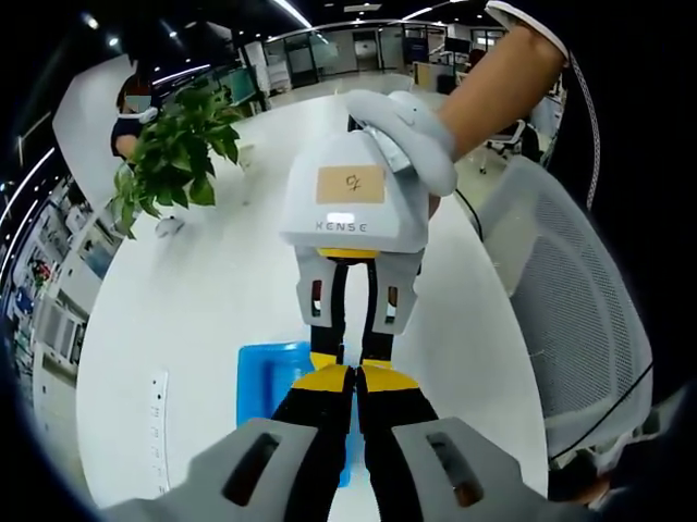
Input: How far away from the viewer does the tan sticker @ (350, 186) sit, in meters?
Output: 0.082m
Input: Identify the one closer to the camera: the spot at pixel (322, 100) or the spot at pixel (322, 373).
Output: the spot at pixel (322, 373)
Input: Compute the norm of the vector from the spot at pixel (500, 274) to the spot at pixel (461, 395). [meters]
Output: 0.233m
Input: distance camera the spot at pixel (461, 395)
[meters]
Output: 0.222m
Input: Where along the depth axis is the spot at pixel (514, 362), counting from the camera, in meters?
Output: 0.228m
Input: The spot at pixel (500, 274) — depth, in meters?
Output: 0.353m
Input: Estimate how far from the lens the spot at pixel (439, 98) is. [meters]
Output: 3.281m
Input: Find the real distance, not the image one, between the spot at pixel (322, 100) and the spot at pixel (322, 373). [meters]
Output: 1.529m
